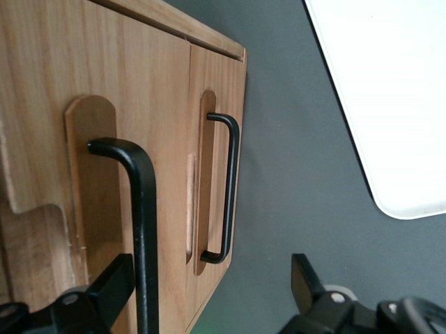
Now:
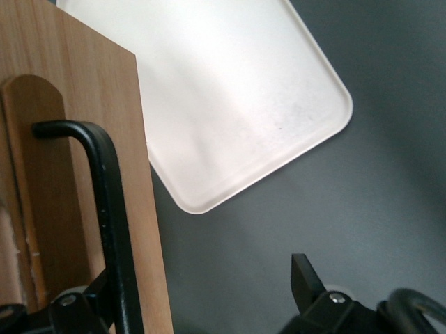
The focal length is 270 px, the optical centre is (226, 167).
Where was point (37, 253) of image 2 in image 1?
moved
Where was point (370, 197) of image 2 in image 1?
out of view
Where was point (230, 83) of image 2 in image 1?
out of view
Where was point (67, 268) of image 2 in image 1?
moved
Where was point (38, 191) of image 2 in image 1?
moved
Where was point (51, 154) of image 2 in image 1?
moved
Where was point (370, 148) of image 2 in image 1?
out of view
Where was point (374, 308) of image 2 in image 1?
on the gripper
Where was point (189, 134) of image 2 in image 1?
[417, 130]
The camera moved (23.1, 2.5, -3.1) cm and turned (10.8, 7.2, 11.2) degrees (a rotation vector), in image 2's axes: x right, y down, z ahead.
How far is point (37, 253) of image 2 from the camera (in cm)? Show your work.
In image 1: it moved, so can't triangulate
Depth by eye ≈ 11.4 cm
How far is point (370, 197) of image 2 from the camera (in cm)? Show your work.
In image 1: out of view, so can't triangulate
Depth by eye ≈ 34.1 cm
